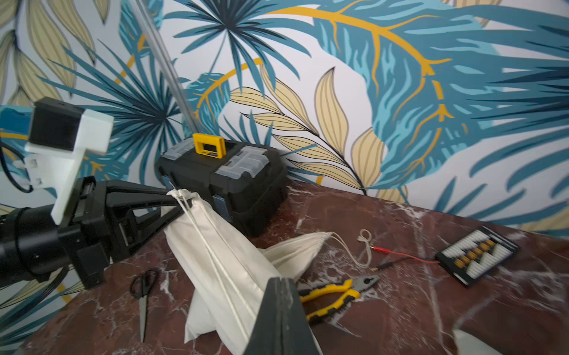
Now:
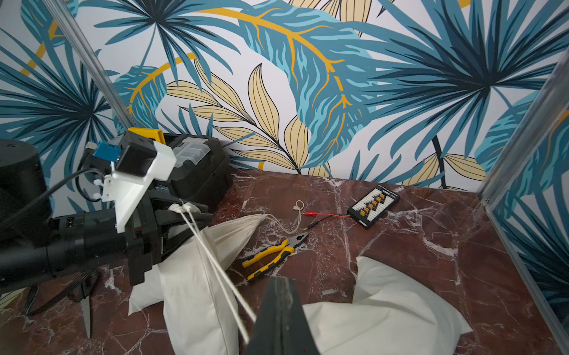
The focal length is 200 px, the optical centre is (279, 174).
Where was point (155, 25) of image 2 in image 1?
[225, 31]
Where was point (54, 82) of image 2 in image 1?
[139, 89]
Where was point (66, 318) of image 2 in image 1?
[126, 313]
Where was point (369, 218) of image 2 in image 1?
[471, 273]
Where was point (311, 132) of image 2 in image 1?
[388, 149]
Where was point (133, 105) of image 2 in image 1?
[200, 111]
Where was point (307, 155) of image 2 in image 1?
[378, 174]
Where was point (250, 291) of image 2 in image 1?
hidden
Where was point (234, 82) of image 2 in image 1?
[300, 88]
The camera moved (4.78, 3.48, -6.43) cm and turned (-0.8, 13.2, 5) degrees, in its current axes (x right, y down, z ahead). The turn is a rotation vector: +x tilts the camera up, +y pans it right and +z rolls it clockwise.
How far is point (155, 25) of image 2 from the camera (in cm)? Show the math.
Match in image 1: (225, 31)
Lens distortion: small, but non-square pixels can throw off triangulation
Estimated depth ≈ 55.2 cm
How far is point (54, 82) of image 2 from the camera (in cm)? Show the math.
Match in image 1: (139, 89)
Lens distortion: small, but non-square pixels can throw off triangulation
Estimated depth ≈ 58.8 cm
